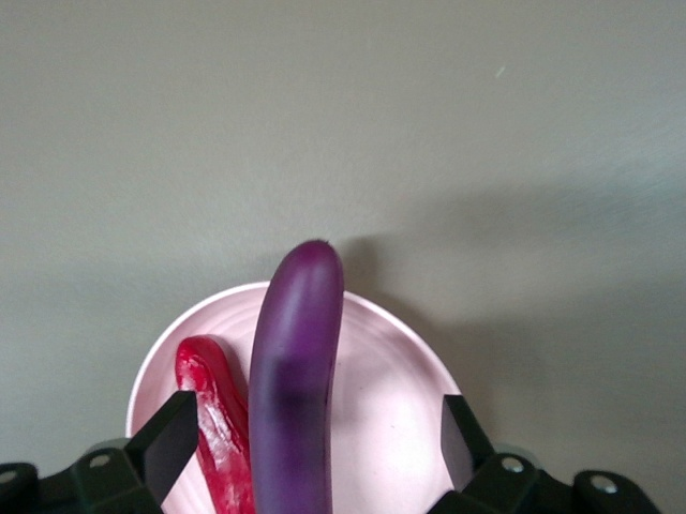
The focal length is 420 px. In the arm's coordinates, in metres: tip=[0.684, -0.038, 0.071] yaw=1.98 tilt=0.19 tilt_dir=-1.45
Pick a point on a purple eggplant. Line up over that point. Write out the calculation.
Purple eggplant: pixel (295, 374)
Going straight down, the gripper lands at: (329, 402)
Error right in the image: about -0.012 m
Error up in the image: about 0.016 m
Image right, in the arm's axes = (cos(yaw), sin(yaw)) = (cos(1.98), sin(1.98)) = (-0.398, 0.917)
Image up, in the arm's axes = (-sin(yaw), cos(yaw)) = (-0.917, -0.398)
Move = error right * image right + error up * image up = -0.012 * (-0.398, 0.917) + 0.016 * (-0.917, -0.398) = (-0.010, -0.017) m
Goal = tip + move = (0.684, -0.038) + (-0.010, -0.017) = (0.674, -0.055) m
Distance to move = sqrt((-0.010)^2 + (-0.017)^2) = 0.01972 m
Lined up before moving (within 0.02 m)? 0.01972 < 0.02, so yes
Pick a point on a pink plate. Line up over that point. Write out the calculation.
Pink plate: pixel (397, 396)
Going straight down, the gripper lands at: (329, 402)
Error right in the image: about 0.026 m
Error up in the image: about -0.017 m
Image right, in the arm's axes = (cos(yaw), sin(yaw)) = (cos(1.98), sin(1.98)) = (-0.398, 0.917)
Image up, in the arm's axes = (-sin(yaw), cos(yaw)) = (-0.917, -0.398)
Move = error right * image right + error up * image up = 0.026 * (-0.398, 0.917) + (-0.017) * (-0.917, -0.398) = (0.005, 0.031) m
Goal = tip + move = (0.684, -0.038) + (0.005, 0.031) = (0.689, -0.007) m
Distance to move = sqrt(0.005^2 + 0.031^2) = 0.031 m
Lined up before moving (within 0.02 m)? 0.031 >= 0.02, so no
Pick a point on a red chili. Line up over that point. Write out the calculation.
Red chili: pixel (214, 422)
Going straight down, the gripper lands at: (329, 402)
Error right in the image: about -0.069 m
Error up in the image: about -0.024 m
Image right, in the arm's axes = (cos(yaw), sin(yaw)) = (cos(1.98), sin(1.98)) = (-0.398, 0.917)
Image up, in the arm's axes = (-sin(yaw), cos(yaw)) = (-0.917, -0.398)
Move = error right * image right + error up * image up = -0.069 * (-0.398, 0.917) + (-0.024) * (-0.917, -0.398) = (0.049, -0.054) m
Goal = tip + move = (0.684, -0.038) + (0.049, -0.054) = (0.733, -0.092) m
Distance to move = sqrt(0.049^2 + (-0.054)^2) = 0.073 m
Lined up before moving (within 0.02 m)? 0.073 >= 0.02, so no
